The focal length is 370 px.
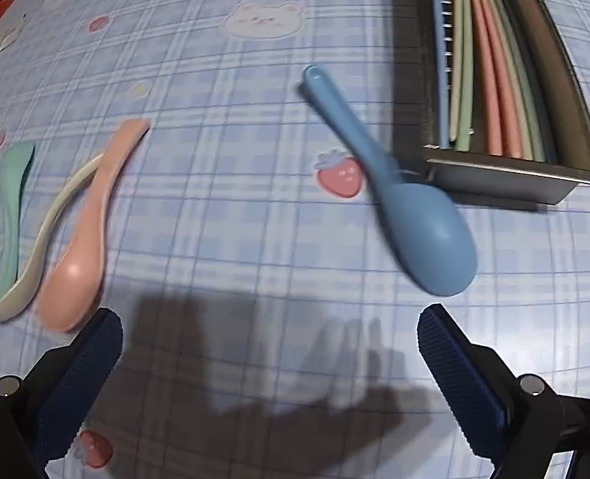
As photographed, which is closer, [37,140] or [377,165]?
[377,165]

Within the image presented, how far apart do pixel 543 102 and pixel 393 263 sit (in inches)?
5.76

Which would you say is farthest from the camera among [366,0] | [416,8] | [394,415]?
[366,0]

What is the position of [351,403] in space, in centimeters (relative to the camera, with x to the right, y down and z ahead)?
(2.7, 7.6, 15.7)

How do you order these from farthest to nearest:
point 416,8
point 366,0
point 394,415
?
point 366,0 → point 416,8 → point 394,415

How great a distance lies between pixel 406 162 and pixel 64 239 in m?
0.219

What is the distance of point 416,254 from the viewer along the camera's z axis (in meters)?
0.162

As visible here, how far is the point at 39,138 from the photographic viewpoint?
0.249 meters

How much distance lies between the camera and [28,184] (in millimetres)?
234

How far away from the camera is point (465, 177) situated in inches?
6.39

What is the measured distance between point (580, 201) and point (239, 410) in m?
0.217

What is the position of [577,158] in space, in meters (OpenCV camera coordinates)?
(0.146, -0.036, 0.144)

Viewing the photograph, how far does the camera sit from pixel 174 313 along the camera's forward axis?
183 millimetres

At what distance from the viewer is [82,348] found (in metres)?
0.081

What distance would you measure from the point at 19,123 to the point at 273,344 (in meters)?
0.308

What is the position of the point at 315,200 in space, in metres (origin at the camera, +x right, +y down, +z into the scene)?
(0.011, -0.020, 0.192)

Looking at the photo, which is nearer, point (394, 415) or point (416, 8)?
point (394, 415)

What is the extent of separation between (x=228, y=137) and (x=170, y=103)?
59 millimetres

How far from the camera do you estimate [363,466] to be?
0.146 meters

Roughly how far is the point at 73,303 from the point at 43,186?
0.112 meters

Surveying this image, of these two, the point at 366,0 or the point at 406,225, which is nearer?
the point at 406,225

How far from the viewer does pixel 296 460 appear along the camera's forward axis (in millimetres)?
151

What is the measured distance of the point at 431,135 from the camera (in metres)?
0.148
